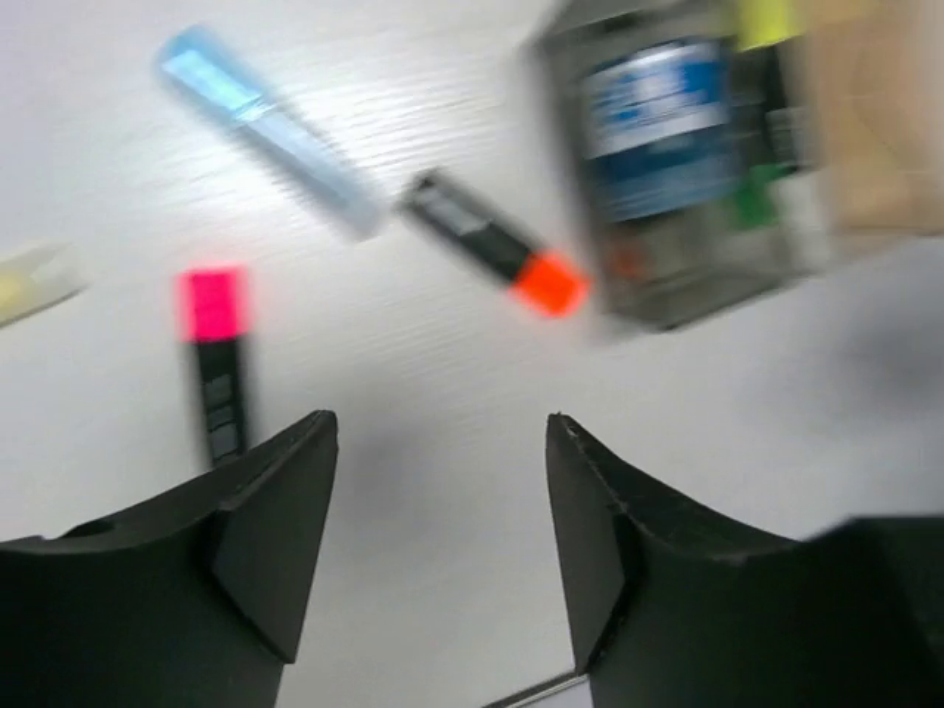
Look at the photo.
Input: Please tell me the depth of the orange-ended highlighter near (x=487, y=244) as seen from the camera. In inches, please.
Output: approximately 11.7 in
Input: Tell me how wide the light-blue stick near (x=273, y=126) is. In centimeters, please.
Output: approximately 2.7 cm
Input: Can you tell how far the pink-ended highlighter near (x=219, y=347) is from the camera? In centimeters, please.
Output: approximately 27.4 cm
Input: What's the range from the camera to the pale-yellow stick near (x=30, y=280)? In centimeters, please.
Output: approximately 25.5 cm
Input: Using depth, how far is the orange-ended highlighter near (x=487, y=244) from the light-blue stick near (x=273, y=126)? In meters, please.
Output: approximately 0.116 m
